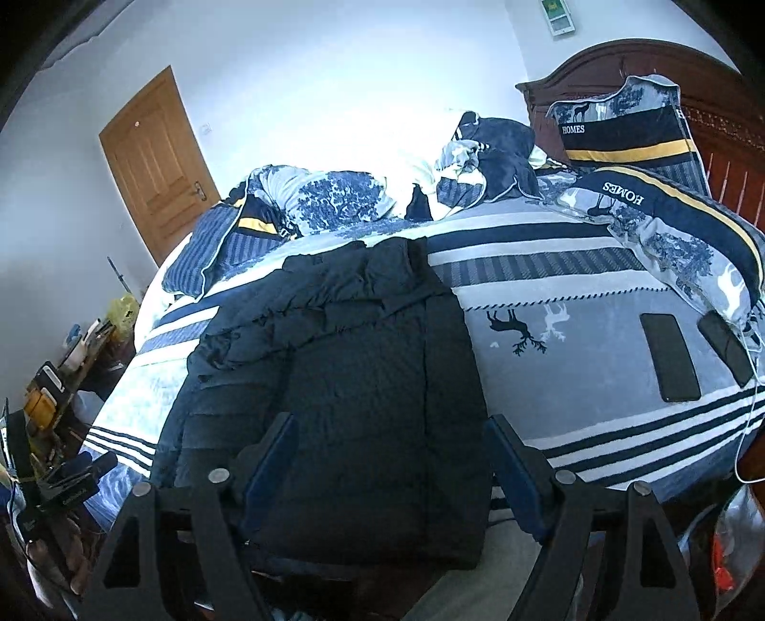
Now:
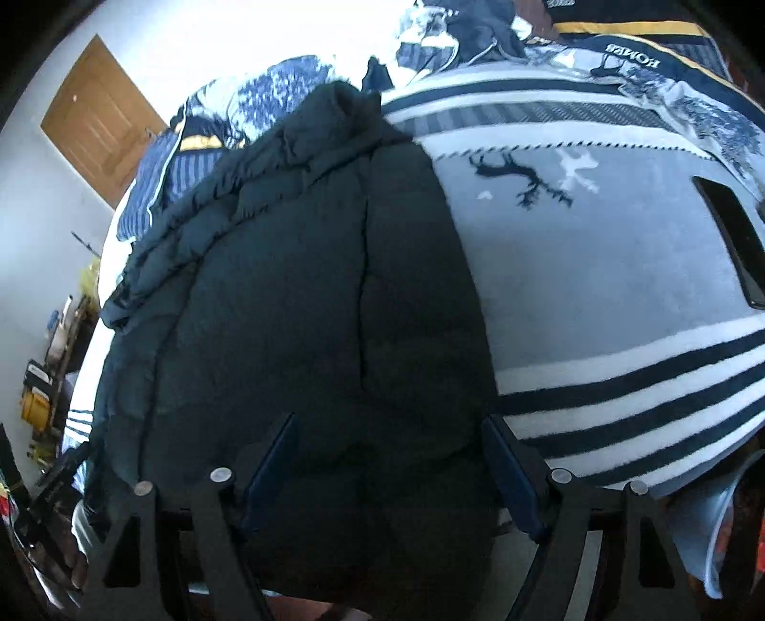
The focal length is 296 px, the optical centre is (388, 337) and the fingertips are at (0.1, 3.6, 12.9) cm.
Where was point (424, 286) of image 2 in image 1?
[460, 396]
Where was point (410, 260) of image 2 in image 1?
[453, 381]
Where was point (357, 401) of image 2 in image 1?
[422, 452]
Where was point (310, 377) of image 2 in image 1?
[394, 439]
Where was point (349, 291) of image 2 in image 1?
[417, 393]
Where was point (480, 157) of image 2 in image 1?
[494, 312]
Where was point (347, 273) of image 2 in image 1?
[416, 384]
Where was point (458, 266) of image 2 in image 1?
[477, 388]
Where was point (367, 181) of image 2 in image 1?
[424, 324]
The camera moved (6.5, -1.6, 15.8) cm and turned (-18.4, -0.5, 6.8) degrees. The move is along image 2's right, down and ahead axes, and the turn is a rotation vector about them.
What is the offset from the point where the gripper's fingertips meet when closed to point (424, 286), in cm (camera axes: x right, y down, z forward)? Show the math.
Same point in image 1: (460, 396)
Lens distortion: too large to triangulate
Depth by eye ≈ 16.7 cm
Right of the camera = (x − centre x) × depth / focal length = (424 − 388) × 16.7 / 296 = 2.0 cm
Down from the camera = (y − centre y) × depth / focal length = (286 − 337) × 16.7 / 296 = -2.9 cm
Offset = (right, down, depth) − fingertips = (2.0, -2.9, 16.7) − (0.1, 3.6, 12.9) = (1.9, -6.5, 3.8) cm
Is that point where the fingertips would close? no
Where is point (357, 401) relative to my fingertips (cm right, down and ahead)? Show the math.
Same point in image 1: (422, 452)
Lens distortion: too large to triangulate
Depth by eye ≈ 15.0 cm
Right of the camera = (x − centre x) × depth / focal length = (357 − 388) × 15.0 / 296 = -1.6 cm
Down from the camera = (y − centre y) × depth / focal length = (401 − 337) × 15.0 / 296 = 3.2 cm
Offset = (right, down, depth) − fingertips = (-1.6, 3.2, 15.0) − (0.1, 3.6, 12.9) = (-1.7, -0.4, 2.1) cm
Is that point where the fingertips would close? no
